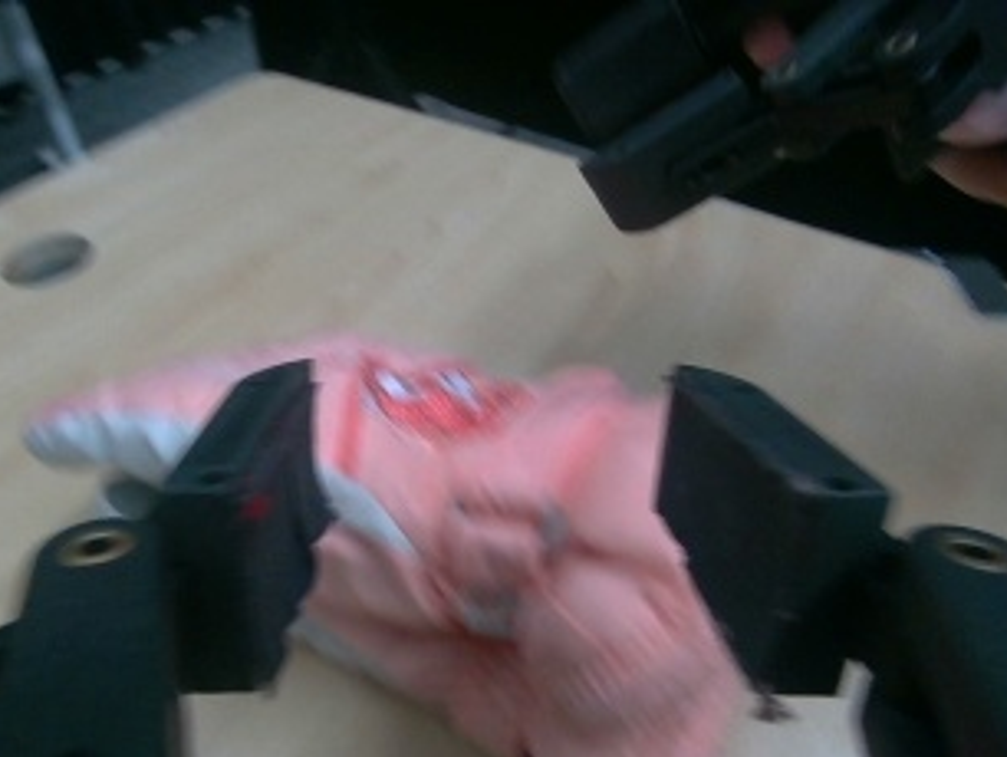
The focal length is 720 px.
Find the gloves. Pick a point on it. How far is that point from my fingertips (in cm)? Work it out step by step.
Where the fingertips would meet: pixel (485, 443), depth ≈ 11.4 cm
Gloves: pixel (501, 478), depth ≈ 16.6 cm
Ahead = object depth - fingertip depth = 16.6 - 11.4 = 5.2 cm
Right of the fingertips ≈ 0.8 cm
Down from the fingertips ≈ 1.2 cm
Straight-line distance = √(ahead² + right² + down²) = √(5.2² + 0.8² + 1.2²) = 5.4 cm
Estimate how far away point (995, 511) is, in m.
0.253
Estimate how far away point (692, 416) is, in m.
0.093
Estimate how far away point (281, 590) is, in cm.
8.3
